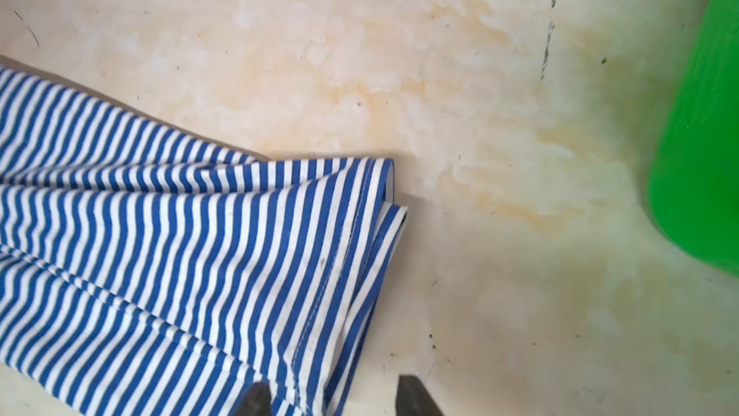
### Suppose a robot must pull the cloth at pixel (159,269), not push it, so it ends up further off-centre in the image. Which side of the cloth at pixel (159,269) should the gripper hold, right or left?
left

### If you covered the right half of this photo with your hand, would most of the cloth at pixel (159,269) still be visible?
yes

